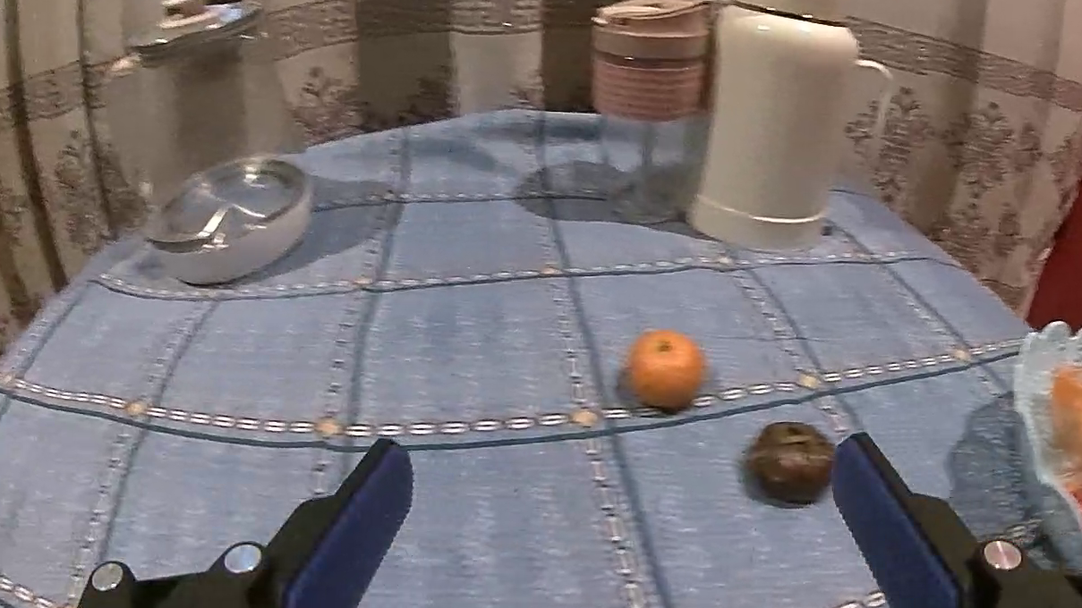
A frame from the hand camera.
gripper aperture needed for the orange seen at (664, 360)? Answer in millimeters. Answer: 39 millimeters
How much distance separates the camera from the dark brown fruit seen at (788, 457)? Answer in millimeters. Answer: 226 millimeters
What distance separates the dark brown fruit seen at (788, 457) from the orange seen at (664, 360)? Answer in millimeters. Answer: 76 millimeters
